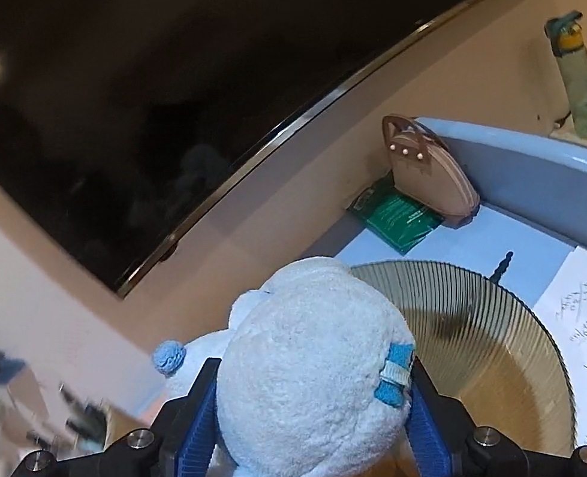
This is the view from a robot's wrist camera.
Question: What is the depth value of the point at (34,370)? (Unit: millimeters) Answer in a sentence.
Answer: From where the picture was taken, the point at (34,370) is about 403 mm away.

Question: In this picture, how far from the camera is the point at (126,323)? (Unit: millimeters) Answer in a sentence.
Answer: The range from the camera to the point at (126,323) is 434 mm.

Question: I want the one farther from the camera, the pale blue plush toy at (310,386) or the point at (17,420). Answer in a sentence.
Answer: Measured from the camera, the farther of the pale blue plush toy at (310,386) and the point at (17,420) is the point at (17,420).

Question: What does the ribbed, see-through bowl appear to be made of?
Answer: It appears to be made of glass or clear plastic.

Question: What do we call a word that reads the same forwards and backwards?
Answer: It is called a palindrome.

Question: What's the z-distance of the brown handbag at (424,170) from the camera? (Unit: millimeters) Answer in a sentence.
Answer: The image puts the brown handbag at (424,170) at a depth of 335 mm.

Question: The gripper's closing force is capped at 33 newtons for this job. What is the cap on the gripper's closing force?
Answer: 33 newtons

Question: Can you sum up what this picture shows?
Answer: A black gripper holds a fluffy pale plush toy near a ribbed bowl on a blue surface, with a small brown bag, a green packet and a large dark screen behind.

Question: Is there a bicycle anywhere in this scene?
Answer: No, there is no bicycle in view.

